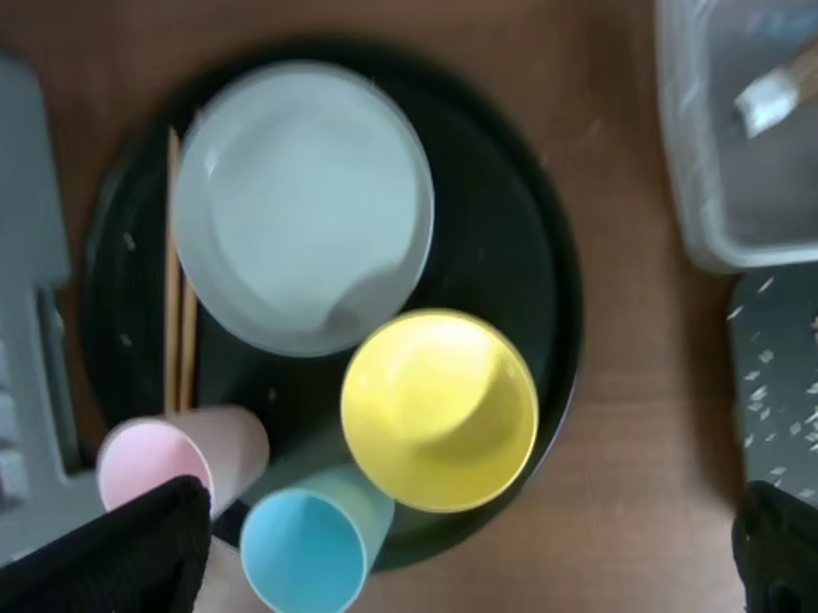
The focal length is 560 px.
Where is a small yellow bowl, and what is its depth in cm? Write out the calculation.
Pixel: (437, 392)
Opposite edges: (440, 310), (440, 511)
Apparent size = 511 − 310 = 201 px
Actual size ≈ 12.2 cm
Distance = focal length × actual size / apparent size = 560 × 12.2 / 201 = 34.0 cm
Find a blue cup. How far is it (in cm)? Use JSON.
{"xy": [316, 527], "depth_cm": 36.5}
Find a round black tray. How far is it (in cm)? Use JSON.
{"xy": [501, 271], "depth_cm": 36.2}
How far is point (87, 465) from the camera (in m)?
0.433
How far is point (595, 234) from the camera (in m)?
0.354
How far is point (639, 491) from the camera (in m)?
0.359
